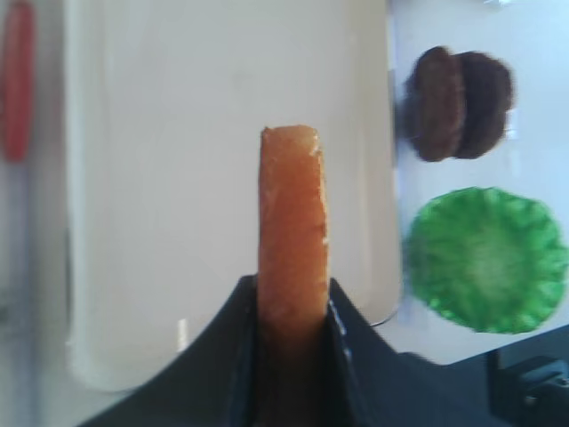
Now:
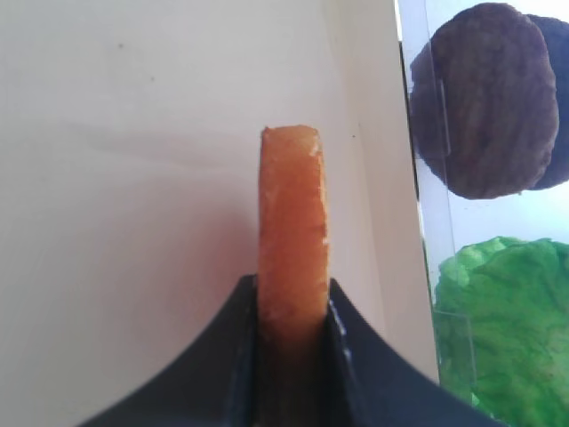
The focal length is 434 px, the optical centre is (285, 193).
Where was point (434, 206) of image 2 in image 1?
[409, 167]
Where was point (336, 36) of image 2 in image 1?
[355, 65]
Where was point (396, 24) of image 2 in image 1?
[389, 59]
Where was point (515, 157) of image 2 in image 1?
[443, 133]
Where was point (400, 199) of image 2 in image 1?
[385, 158]
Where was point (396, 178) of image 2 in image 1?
[384, 145]
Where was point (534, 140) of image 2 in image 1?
[450, 123]
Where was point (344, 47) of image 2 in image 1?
[359, 71]
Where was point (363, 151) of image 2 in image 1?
[365, 129]
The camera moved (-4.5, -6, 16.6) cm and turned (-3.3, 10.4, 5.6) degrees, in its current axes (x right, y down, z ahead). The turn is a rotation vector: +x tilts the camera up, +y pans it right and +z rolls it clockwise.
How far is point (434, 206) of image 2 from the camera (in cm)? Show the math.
In image 1: (409, 167)
Lens distortion: small
Corrected for the turn = (409, 167) rotated by (3.3, -10.4, -5.6) degrees = (323, 135)
Disparity in x = 323 − 434 = -111 px
Pixels from centre = 323 − 285 = 38 px
Depth = (focal length × move right − pixels from centre × move ahead) / disparity = (434 × (-4.5) − 38 × 16.6) / (-111) = (-1953 − 630.8) / (-111) = -2583.8 / (-111) = 23.3 cm
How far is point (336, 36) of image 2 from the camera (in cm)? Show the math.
In image 1: (355, 65)
Lens distortion: small
Corrected for the turn = (355, 65) rotated by (3.3, -10.4, -5.6) degrees = (262, 36)
Disparity in x = 262 − 336 = -74 px
Pixels from centre = 262 − 285 = -23 px
Depth = (focal length × move right − pixels from centre × move ahead) / disparity = (434 × (-4.5) − (-23) × 16.6) / (-74) = (-1953 − (-381.8)) / (-74) = -1571.2 / (-74) = 21.2 cm
